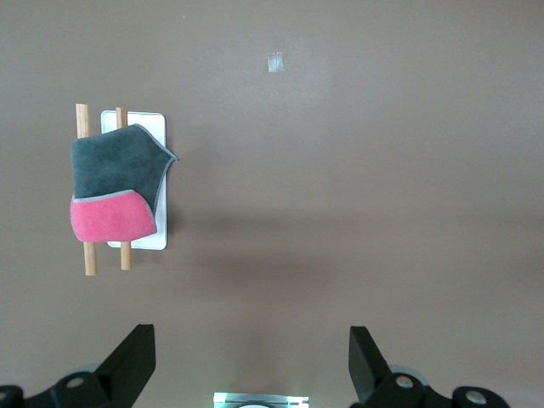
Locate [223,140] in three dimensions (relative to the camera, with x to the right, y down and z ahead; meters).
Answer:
(-0.089, -0.114, 0.564)

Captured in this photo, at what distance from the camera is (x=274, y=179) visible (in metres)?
0.578

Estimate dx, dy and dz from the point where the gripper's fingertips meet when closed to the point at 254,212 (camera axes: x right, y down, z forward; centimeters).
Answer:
(-2.6, -5.4, 42.5)

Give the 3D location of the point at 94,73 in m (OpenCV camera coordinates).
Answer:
(-0.299, -0.222, 0.542)

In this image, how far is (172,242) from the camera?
601mm

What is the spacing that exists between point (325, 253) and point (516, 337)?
16.45 inches

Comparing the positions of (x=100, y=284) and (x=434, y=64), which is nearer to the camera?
(x=434, y=64)

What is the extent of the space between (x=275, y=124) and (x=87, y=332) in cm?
53.9

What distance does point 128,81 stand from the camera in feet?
1.787

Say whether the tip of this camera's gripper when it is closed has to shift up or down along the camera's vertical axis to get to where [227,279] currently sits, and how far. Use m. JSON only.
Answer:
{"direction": "down", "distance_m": 0.072}

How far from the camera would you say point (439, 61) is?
53.8 cm

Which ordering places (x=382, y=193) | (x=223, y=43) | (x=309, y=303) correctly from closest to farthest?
1. (x=223, y=43)
2. (x=382, y=193)
3. (x=309, y=303)

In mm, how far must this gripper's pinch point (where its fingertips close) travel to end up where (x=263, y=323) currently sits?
497

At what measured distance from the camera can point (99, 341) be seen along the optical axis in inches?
25.28

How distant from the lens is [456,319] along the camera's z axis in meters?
0.633

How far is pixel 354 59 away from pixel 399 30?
8.3 centimetres

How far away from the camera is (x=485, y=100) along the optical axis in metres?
0.550

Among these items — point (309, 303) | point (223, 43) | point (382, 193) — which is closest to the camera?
point (223, 43)

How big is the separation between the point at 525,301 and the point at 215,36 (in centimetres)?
74.2

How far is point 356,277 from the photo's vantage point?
2.018ft

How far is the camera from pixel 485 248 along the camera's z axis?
604 millimetres

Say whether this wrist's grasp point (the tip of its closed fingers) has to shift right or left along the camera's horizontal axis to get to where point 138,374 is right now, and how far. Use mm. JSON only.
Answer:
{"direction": "left", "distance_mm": 45}

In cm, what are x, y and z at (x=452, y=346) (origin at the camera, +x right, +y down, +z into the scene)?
(35.1, 27.4, 64.5)

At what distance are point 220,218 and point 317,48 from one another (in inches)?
13.04

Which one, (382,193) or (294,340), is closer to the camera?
(382,193)

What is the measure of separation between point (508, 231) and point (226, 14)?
620 millimetres

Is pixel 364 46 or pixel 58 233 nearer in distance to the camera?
pixel 364 46
